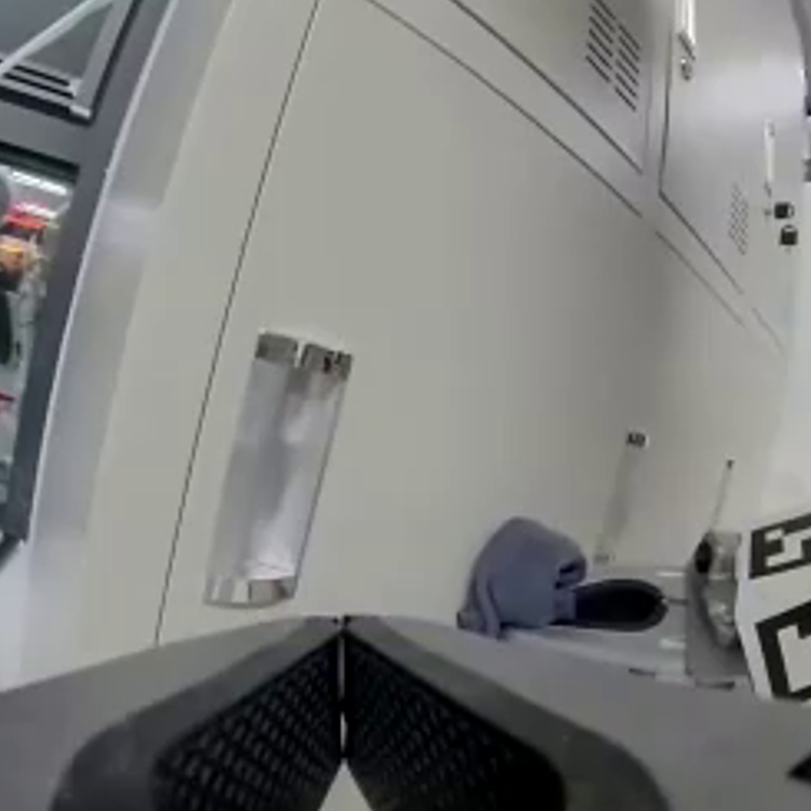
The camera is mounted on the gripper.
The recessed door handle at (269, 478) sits 18.3cm from the camera.
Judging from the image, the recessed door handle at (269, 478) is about 10.7cm long.
